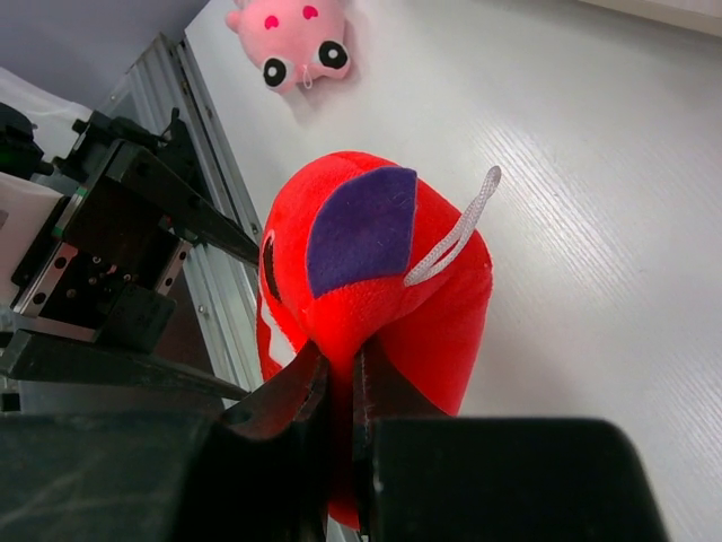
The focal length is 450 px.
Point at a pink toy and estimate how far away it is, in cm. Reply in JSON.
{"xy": [291, 38], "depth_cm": 45.2}
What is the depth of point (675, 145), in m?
0.323
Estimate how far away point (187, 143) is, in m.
0.610
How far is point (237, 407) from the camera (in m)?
0.079
